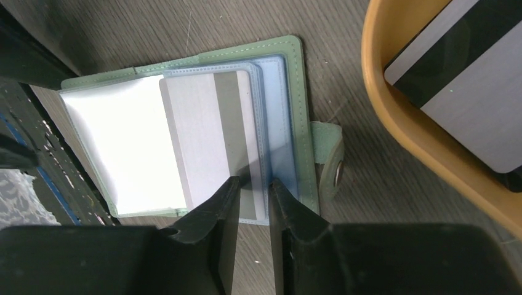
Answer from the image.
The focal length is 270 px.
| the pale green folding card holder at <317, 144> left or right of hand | Right. |
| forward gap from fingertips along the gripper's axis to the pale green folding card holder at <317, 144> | 6 mm. |
